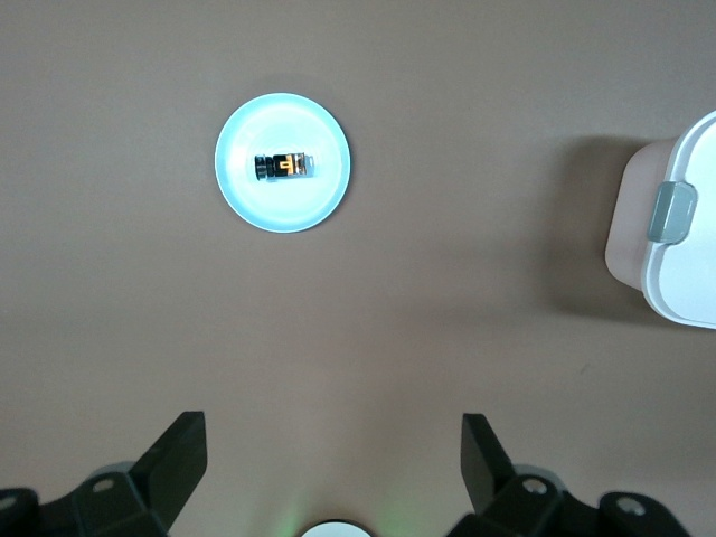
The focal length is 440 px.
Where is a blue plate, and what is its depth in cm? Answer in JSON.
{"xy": [276, 123], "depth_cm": 58.9}
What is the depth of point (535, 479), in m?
0.107
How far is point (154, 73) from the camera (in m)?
0.586
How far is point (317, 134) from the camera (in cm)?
59.0
